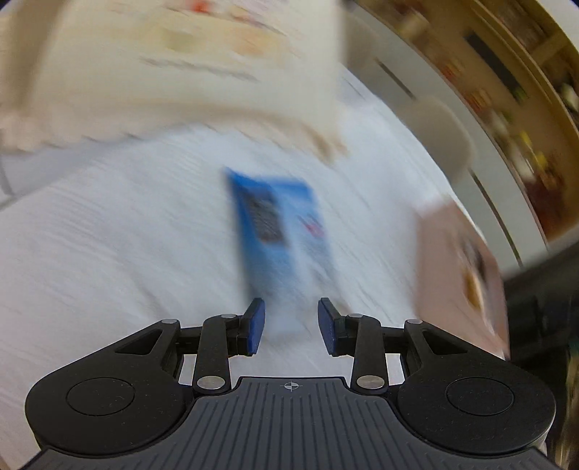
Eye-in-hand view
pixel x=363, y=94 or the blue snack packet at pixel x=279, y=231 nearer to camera the blue snack packet at pixel x=279, y=231
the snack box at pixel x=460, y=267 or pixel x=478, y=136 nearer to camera the snack box at pixel x=460, y=267
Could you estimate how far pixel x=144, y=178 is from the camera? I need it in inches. 7.2 inches
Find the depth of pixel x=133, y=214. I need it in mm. 167 millimetres
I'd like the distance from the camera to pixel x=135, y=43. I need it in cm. 15.7 centimetres
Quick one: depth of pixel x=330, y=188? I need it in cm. 30.3 centimetres
